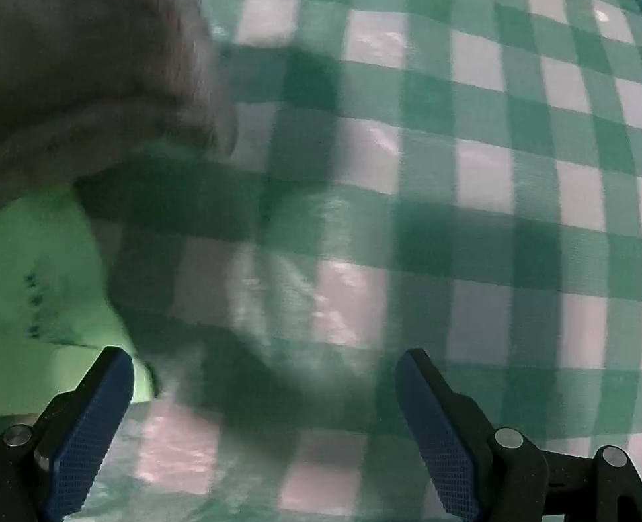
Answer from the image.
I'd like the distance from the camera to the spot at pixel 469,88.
18.6cm
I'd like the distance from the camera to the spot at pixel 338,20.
18.3cm
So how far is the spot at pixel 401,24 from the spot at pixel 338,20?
3.3cm
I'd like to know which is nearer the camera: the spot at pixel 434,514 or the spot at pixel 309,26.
the spot at pixel 434,514
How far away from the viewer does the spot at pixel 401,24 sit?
18.6cm
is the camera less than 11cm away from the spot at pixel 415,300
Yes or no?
no
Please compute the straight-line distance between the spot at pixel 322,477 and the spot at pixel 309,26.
20.5cm
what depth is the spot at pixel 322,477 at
14.1cm
